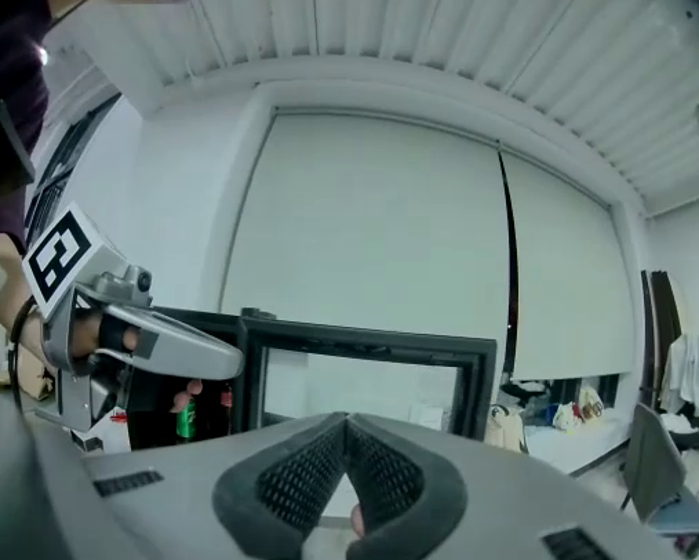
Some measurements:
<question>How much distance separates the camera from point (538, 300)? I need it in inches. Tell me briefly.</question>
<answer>44.1 inches.</answer>
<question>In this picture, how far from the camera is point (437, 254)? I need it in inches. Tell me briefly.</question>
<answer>The depth is 45.6 inches.</answer>
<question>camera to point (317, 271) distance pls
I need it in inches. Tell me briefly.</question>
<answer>Somewhere near 42.5 inches.</answer>
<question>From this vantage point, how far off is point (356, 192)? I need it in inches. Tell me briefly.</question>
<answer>Estimated at 47.3 inches.</answer>
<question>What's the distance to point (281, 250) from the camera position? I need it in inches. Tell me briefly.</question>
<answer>Around 42.9 inches.</answer>
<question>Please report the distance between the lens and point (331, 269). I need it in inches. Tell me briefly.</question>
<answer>42.8 inches or so.</answer>
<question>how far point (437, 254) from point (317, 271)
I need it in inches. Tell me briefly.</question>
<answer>My estimate is 26.9 inches.</answer>
